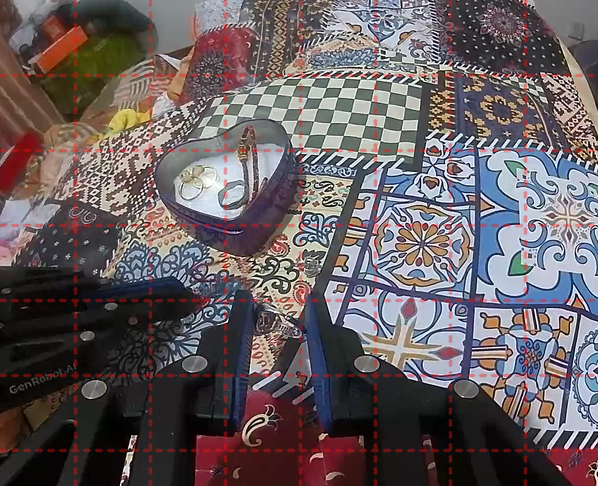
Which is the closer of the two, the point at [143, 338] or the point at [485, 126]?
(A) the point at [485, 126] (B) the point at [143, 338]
B
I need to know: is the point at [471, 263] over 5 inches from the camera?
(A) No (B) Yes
B
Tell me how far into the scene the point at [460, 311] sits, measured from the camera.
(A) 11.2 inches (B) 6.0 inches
B
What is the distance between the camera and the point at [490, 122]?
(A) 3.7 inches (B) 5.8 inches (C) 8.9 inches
C
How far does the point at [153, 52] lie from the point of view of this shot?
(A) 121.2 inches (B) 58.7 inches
B
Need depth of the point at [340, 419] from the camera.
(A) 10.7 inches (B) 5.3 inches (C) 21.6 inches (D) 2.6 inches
D
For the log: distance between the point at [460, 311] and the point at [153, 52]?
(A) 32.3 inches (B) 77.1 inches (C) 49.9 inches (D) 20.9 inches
B
